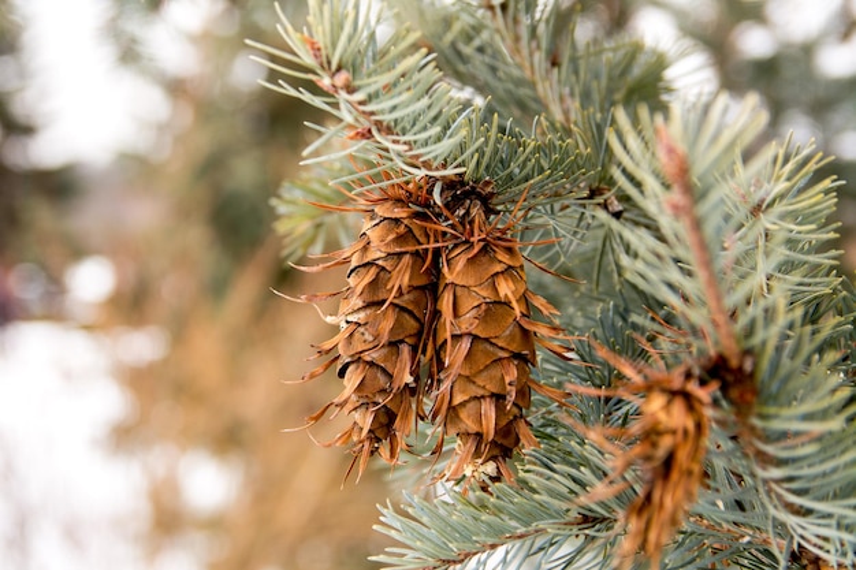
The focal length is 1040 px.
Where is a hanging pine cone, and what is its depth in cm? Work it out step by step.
Location: (380, 326)
Edges: (358, 476), (397, 186)
Apparent size = sqrt((397 - 358)**2 + (476 - 186)**2) = 293 px
Physical size ~ 6.8 cm
Depth = focal length * physical size / apparent size = 1040 * 6.8 / 293 = 24.1 cm
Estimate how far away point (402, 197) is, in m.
0.25
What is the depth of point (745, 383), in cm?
19.5
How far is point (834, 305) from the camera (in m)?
0.27
